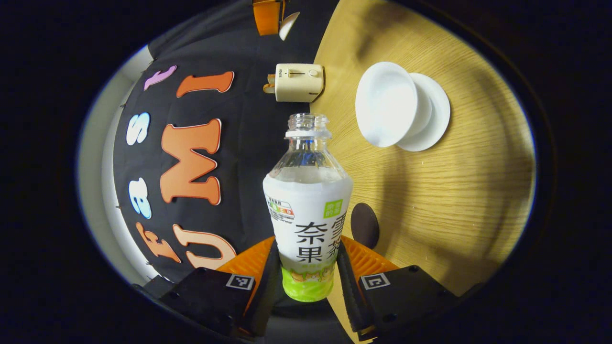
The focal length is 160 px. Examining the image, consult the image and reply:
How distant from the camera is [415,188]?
5.80 inches

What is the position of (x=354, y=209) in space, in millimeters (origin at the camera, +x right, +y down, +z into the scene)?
(100, 82, 297)

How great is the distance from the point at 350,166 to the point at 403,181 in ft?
0.480

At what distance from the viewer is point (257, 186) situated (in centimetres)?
53.1

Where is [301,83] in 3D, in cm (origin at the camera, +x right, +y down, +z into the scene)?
(-1.2, -30.6, 38.1)

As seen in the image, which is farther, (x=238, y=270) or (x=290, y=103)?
(x=290, y=103)

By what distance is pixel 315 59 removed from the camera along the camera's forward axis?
445 millimetres

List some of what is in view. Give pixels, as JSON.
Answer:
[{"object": "water bottle", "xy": [307, 210]}, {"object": "wooden table", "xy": [453, 201]}]

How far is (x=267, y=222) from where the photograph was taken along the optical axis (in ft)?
1.744

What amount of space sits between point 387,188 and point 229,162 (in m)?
0.504

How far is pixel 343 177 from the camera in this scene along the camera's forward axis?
8.5 centimetres

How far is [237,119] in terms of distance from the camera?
52.1 centimetres

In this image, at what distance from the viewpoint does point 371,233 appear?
23.2 cm

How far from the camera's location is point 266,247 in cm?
11.2

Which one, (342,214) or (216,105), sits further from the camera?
(216,105)

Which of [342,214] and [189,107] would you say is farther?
[189,107]

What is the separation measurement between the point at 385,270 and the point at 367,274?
0.013m

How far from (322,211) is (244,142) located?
527 mm
